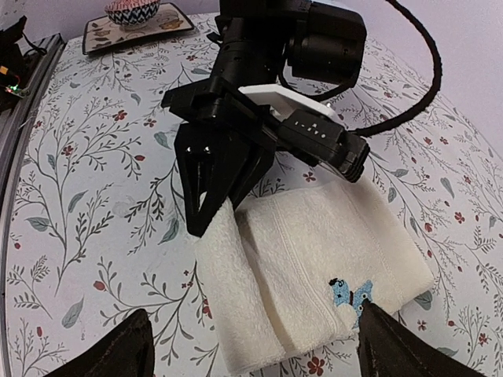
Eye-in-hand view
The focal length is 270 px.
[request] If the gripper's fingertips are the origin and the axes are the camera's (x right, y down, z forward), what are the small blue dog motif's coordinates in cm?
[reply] (6.6, 3.0, 8.7)
